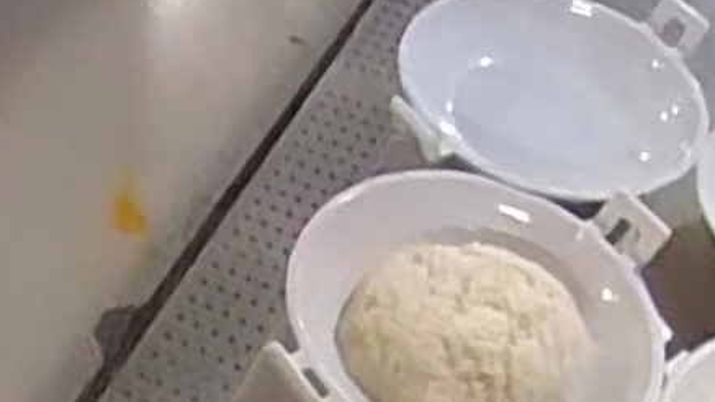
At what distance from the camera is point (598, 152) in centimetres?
111.5

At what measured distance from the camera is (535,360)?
82.5 centimetres

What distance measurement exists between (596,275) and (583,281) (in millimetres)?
12

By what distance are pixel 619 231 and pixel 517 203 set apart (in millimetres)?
81

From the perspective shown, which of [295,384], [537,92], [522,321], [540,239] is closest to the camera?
[295,384]

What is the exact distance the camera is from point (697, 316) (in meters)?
0.932

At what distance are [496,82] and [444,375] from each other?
17.51 inches

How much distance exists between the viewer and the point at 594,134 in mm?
1116

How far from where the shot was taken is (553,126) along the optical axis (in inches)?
44.68

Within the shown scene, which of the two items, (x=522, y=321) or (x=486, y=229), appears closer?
(x=522, y=321)

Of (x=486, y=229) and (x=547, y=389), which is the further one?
(x=486, y=229)

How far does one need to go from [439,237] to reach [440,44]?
327 millimetres

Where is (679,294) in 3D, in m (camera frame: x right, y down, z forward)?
(0.246, 0.071, 0.941)

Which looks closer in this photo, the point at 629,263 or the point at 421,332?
the point at 421,332

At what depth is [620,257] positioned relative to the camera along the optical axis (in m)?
0.926

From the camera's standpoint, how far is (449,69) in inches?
47.23

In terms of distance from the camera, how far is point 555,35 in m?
1.122

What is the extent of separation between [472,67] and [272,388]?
1.666ft

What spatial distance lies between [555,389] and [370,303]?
0.451ft

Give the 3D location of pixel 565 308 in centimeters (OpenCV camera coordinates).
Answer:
(14.6, 7.5, 86.4)

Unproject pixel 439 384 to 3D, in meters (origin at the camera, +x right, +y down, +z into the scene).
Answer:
(0.052, 0.119, 0.789)

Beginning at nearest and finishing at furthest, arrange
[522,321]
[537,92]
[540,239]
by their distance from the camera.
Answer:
1. [522,321]
2. [540,239]
3. [537,92]

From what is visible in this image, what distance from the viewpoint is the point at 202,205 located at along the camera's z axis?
2.325 meters
